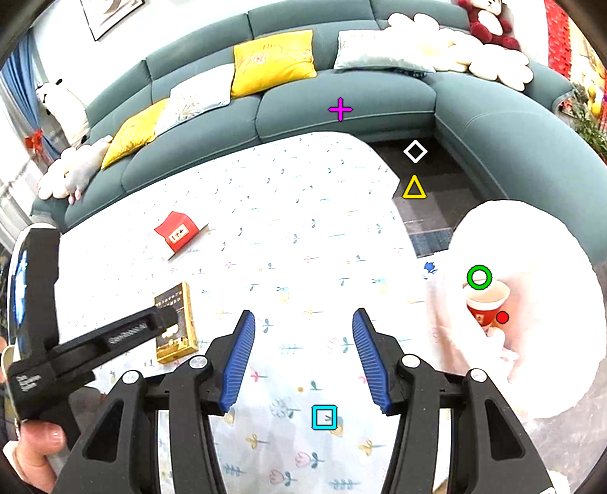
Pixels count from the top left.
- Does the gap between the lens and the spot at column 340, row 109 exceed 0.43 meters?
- Yep.
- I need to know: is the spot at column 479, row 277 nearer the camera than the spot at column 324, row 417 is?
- Nope.
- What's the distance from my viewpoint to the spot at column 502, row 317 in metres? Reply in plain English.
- The spot at column 502, row 317 appears at a camera distance of 0.301 meters.
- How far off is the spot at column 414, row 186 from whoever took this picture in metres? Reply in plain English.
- In camera coordinates, the spot at column 414, row 186 has a depth of 0.911 meters.
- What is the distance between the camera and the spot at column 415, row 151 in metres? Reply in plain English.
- The z-distance from the camera to the spot at column 415, row 151 is 1.041 meters.
